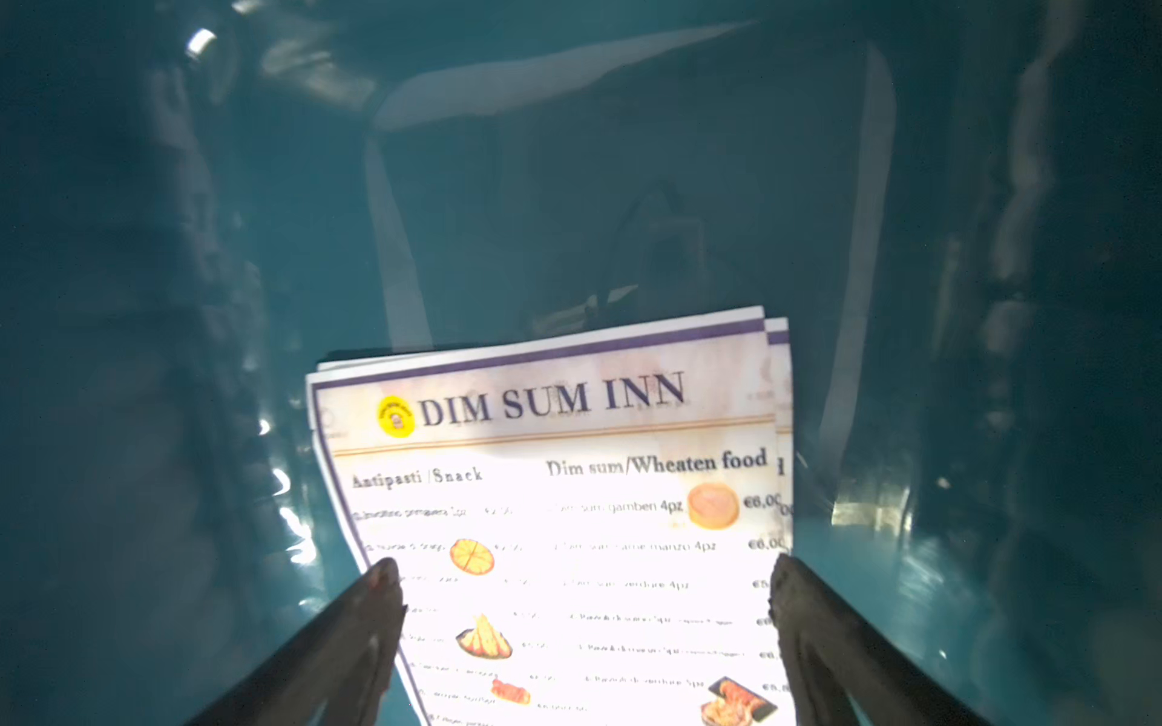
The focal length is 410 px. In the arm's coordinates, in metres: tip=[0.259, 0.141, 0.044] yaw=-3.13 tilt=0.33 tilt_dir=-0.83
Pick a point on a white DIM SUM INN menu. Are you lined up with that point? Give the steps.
White DIM SUM INN menu: at (566, 477)
Going straight down, the gripper lands at: (607, 512)
Gap right in the picture: about -0.012 m
Gap up in the picture: about 0.010 m
Picture right, in the arm's axes = (cos(yaw), sin(yaw)) = (cos(-3.13), sin(-3.13)) = (-1.000, -0.012)
Picture up, in the arm's axes = (-sin(yaw), cos(yaw)) = (0.012, -1.000)
Move = gap right * picture right + gap up * picture up = -0.012 * (-1.000, -0.012) + 0.010 * (0.012, -1.000) = (0.012, -0.010) m
Goal = tip + move = (0.259, 0.141) + (0.012, -0.010) = (0.271, 0.131) m
Distance to move = sqrt(0.012^2 + (-0.010)^2) = 0.016 m
Lined up (within 0.02 m)? 0.016 < 0.02, so yes
